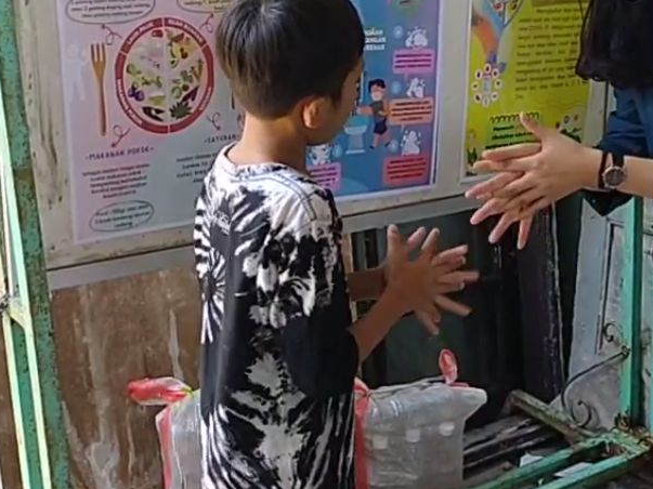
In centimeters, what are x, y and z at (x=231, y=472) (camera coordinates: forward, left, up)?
(141, 11, -28)

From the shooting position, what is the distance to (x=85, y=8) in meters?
1.56

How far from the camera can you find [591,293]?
2.59 meters

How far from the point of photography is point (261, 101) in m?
1.33

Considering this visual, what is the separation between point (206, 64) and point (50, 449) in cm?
60

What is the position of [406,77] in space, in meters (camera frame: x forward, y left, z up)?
(1.89, -0.14, 0.29)

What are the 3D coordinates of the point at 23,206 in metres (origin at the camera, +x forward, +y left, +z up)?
(1.55, 0.40, 0.05)

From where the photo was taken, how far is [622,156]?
4.79 feet

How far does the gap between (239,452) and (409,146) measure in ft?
2.39

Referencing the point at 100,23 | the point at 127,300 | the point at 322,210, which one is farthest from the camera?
the point at 127,300

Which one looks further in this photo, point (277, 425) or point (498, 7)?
point (498, 7)

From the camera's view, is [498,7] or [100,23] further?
[498,7]

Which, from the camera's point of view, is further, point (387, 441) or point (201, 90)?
point (387, 441)

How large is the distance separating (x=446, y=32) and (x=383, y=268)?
0.59 meters

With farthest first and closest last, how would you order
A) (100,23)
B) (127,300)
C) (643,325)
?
(643,325), (127,300), (100,23)

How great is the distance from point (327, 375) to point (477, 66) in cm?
83

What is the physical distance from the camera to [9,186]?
155 cm

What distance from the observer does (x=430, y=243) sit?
4.83 feet

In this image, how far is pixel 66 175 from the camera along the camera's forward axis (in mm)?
1611

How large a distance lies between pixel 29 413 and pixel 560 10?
118 cm

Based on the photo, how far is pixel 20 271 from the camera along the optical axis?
1591 mm

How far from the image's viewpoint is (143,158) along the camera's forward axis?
65.7 inches

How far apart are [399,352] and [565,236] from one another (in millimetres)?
513
